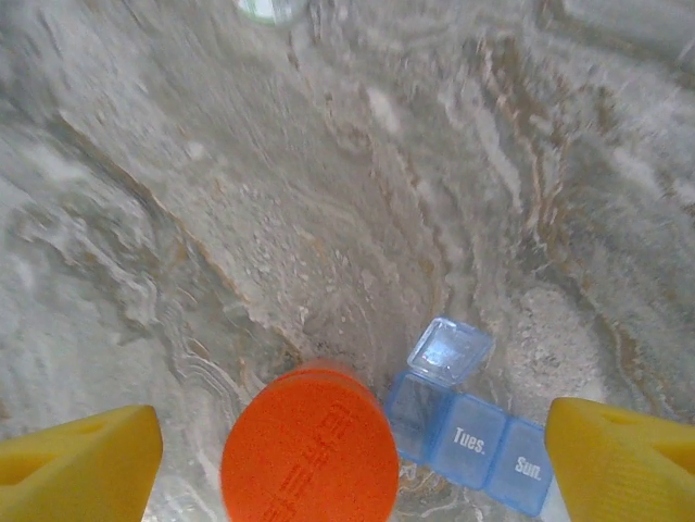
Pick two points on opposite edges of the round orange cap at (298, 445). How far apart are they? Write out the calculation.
Actual size ≈ 4.7 cm
Edges: (225, 445), (394, 445)
Size in the image = 394 - 225 = 169 px
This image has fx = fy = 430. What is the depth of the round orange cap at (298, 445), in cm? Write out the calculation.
Depth = focal length * actual size / size in the image = 430 * 4.7 / 169 = 12.0 cm
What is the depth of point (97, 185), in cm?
24.4
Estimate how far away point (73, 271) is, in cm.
23.4
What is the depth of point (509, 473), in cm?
19.9
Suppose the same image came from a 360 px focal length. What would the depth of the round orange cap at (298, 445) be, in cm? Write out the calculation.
Depth = focal length * actual size / size in the image = 360 * 4.7 / 169 = 10.0 cm
